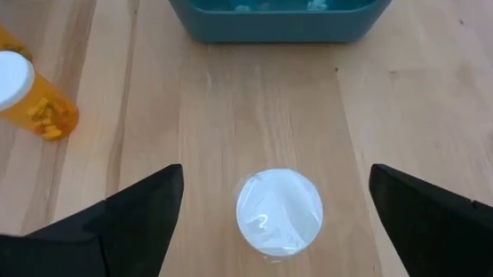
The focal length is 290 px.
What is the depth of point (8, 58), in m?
0.19
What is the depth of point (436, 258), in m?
0.07
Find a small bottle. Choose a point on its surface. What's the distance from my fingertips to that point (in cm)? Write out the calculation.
Where the fingertips would meet: pixel (276, 174), depth ≈ 10.9 cm
Small bottle: pixel (7, 91), depth ≈ 18.4 cm
Ahead = object depth - fingertip depth = 18.4 - 10.9 = 7.5 cm
Right of the fingertips ≈ -16.6 cm
Down from the fingertips ≈ -4.0 cm
Total distance = sqrt(ahead^2 + right^2 + down^2) = sqrt(7.5^2 + (-16.6)^2 + (-4.0)^2) = 18.6 cm
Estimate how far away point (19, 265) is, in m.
0.04
